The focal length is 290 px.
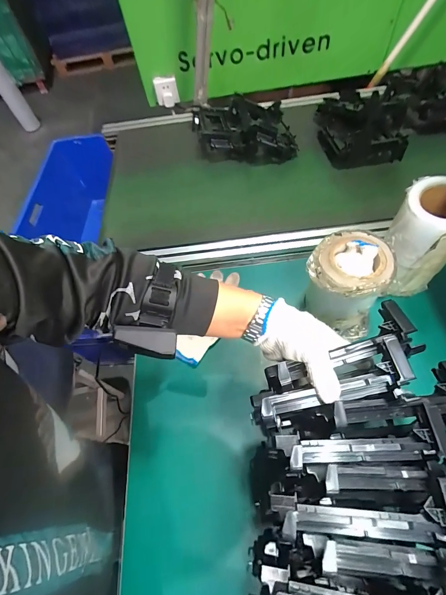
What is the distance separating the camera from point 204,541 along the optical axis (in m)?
0.46

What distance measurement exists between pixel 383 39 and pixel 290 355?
1447 millimetres

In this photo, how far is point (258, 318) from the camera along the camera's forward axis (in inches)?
14.08

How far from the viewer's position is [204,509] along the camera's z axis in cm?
47.5

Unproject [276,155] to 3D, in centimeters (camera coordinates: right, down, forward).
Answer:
(14.3, -38.1, 79.4)

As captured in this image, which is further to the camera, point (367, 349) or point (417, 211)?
point (417, 211)

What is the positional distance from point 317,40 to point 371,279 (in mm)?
1084

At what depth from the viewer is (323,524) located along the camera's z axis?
0.31 metres

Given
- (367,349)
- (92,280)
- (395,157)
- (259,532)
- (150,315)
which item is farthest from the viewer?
(395,157)

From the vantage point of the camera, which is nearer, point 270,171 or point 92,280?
point 92,280

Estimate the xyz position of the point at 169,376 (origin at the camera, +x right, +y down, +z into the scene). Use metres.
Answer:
(-0.105, 0.155, 0.581)

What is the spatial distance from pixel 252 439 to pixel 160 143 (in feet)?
3.34

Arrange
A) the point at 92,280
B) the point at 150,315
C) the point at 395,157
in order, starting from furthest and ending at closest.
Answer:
the point at 395,157, the point at 150,315, the point at 92,280

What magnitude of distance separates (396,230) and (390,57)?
93.9cm

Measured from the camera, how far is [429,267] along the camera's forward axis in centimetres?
51.2

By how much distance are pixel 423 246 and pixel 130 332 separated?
1.534 ft

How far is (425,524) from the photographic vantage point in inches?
11.79

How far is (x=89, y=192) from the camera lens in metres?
1.63

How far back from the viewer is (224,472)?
492mm

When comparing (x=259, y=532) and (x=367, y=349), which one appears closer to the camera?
(x=367, y=349)

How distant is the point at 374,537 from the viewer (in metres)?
0.30

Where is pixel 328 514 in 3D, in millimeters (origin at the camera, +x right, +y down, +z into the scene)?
(110, 226, 308)

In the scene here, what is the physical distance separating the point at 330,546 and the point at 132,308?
1.011 ft
